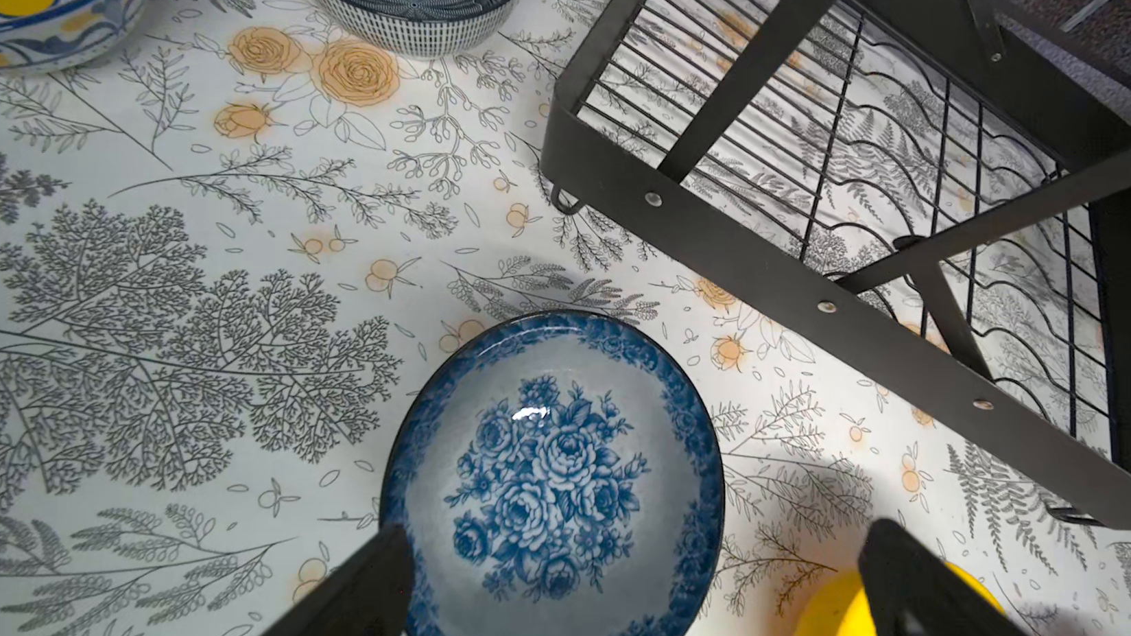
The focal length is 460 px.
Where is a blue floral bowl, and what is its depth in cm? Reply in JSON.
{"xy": [555, 475], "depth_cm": 20.2}
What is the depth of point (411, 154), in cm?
23.5
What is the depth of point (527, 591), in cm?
17.8
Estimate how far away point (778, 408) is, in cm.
25.8
